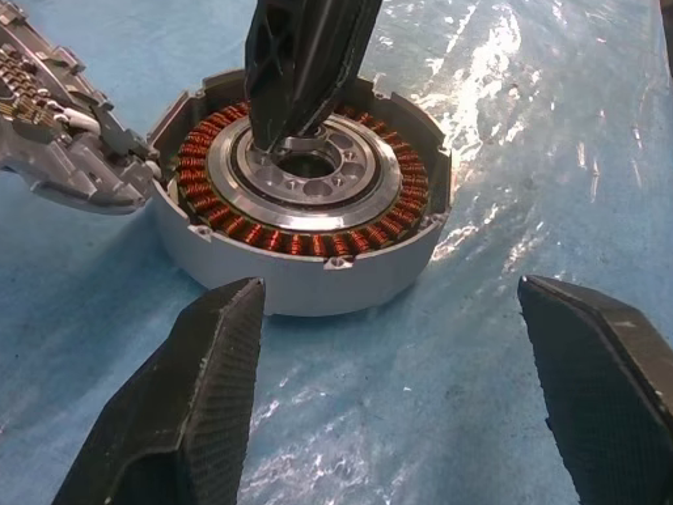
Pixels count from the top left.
Q1. Estimate depth: point [537, 300]. [mm] Format: JSON
A1. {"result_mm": 98}

Q2. Estimate depth: the motor housing seen at [308, 212]. [mm] Format: JSON
A2. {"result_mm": 147}

Q3. Estimate depth: point [155, 382]. [mm] Format: JSON
A3. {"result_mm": 68}

Q4. Estimate depth: point [198, 35]. [mm] Format: JSON
A4. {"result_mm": 264}

